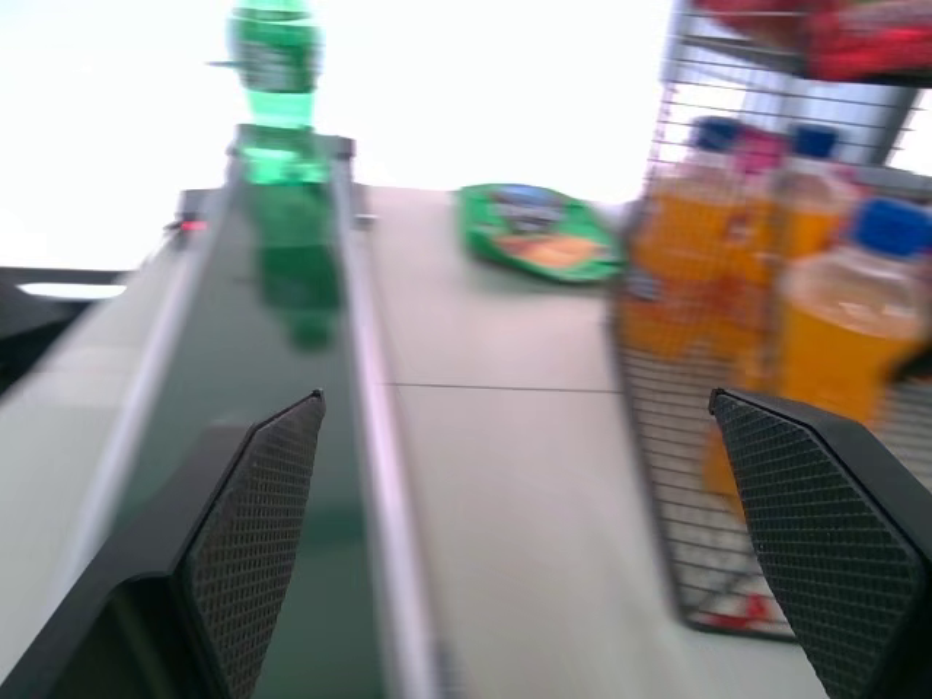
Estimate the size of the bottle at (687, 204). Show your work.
True size: about 15.9 cm
Edge pixels: (655, 355), (707, 117)
Size in pixels = sqrt((707 - 655)^2 + (355 - 117)^2) = 244 px
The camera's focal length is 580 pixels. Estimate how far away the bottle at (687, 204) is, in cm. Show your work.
Depth = focal length * true size / size in pixels = 580 * 15.9 / 244 = 37.8 cm
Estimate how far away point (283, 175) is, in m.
0.470
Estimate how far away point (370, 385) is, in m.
0.239
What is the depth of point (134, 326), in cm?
38.6
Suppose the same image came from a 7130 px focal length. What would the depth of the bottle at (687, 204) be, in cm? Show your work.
Depth = focal length * true size / size in pixels = 7130 * 15.9 / 244 = 464.6 cm
